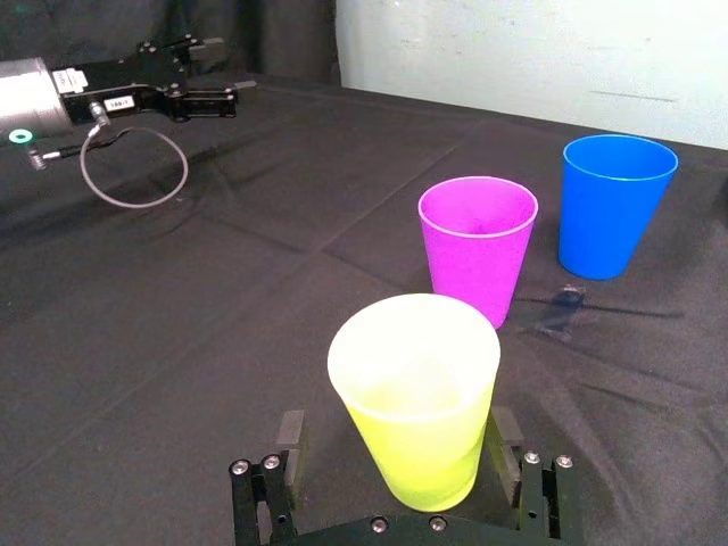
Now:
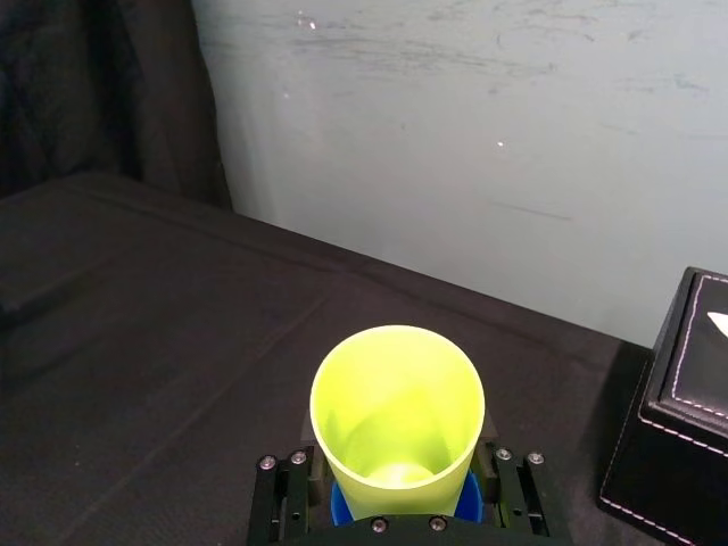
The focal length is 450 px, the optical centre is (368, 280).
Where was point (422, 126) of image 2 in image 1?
[531, 22]
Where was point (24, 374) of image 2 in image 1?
[239, 179]
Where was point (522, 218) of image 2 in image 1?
[622, 106]
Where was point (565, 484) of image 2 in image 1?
[700, 224]
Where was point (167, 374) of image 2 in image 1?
[354, 177]
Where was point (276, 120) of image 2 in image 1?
[383, 29]
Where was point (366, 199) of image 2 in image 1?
[465, 102]
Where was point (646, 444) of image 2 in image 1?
out of view
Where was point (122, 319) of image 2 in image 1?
[301, 150]
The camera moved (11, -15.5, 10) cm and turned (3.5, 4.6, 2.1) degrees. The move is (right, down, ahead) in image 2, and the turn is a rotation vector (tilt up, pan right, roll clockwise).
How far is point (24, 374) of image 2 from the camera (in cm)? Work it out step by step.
Same point in image 1: (239, 179)
Lens distortion: small
Without the rotation = (239, 179) rotated by (-3.5, -4.6, -2.1) degrees = (197, 211)
Parallax in x = 197 − 24 = 173 px
Pixels from centre = 197 − 368 = -171 px
Depth = (focal length × move right − pixels from centre × move ahead) ÷ parallax = (450 × 11 − (-171) × 10) ÷ 173 = (4950 − (-1710)) ÷ 173 = 6660 ÷ 173 = 38.5 cm
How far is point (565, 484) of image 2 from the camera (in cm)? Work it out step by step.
Same point in image 1: (700, 224)
Lens distortion: small
Without the rotation = (700, 224) rotated by (-3.5, -4.6, -2.1) degrees = (644, 243)
Parallax in y = 243 − 484 = -241 px
Pixels from centre = 243 − 280 = -37 px
Depth = (focal length × move down − pixels from centre × move ahead) ÷ parallax = (450 × (-15.5) − (-37) × 10) ÷ (-241) = (-6975 − (-370)) ÷ (-241) = -6605 ÷ (-241) = 27.4 cm
